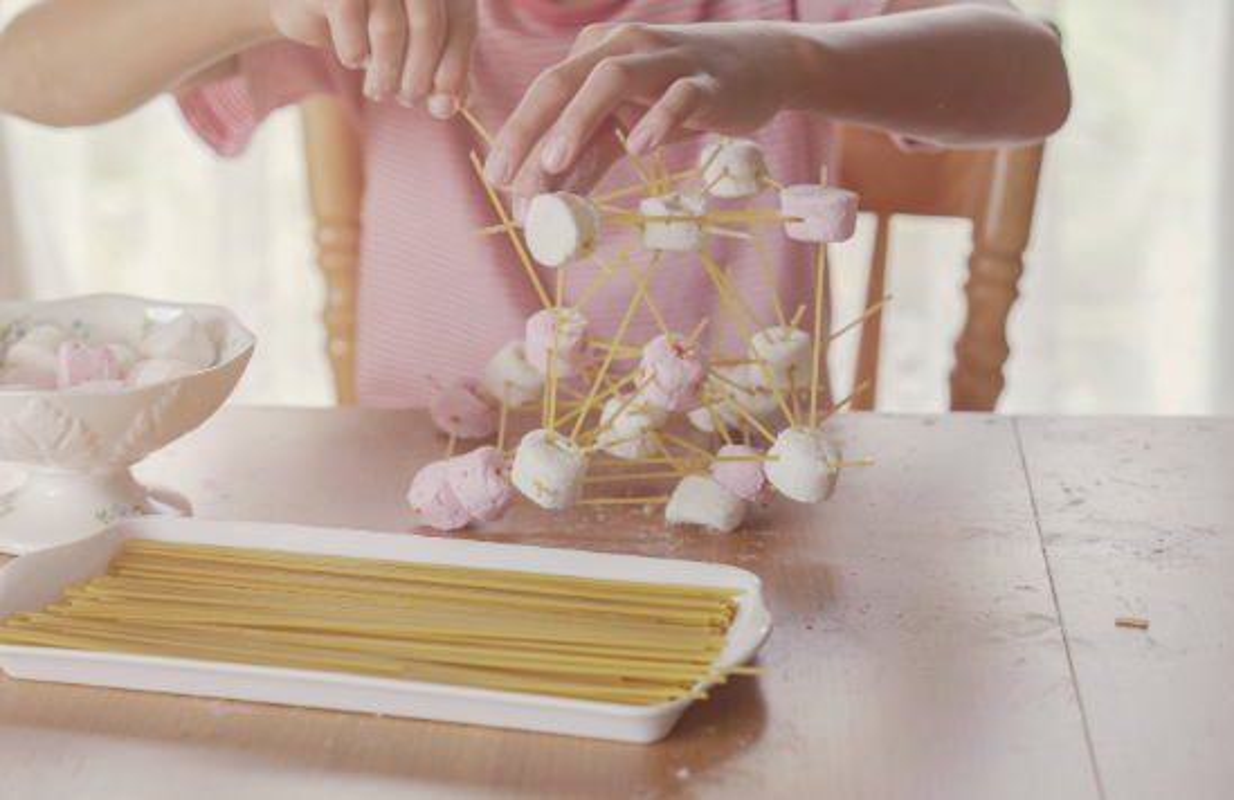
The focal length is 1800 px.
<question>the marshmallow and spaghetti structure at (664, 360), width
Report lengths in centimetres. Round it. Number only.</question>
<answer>20</answer>
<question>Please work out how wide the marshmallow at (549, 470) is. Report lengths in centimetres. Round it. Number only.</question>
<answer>3</answer>
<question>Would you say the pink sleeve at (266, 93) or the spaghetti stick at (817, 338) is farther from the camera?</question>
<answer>pink sleeve</answer>
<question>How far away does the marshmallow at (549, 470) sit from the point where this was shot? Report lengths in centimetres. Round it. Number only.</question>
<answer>66</answer>
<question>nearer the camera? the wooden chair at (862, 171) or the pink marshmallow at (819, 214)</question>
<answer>pink marshmallow</answer>
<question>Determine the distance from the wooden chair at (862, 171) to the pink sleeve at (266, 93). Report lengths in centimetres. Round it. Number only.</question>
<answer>35</answer>
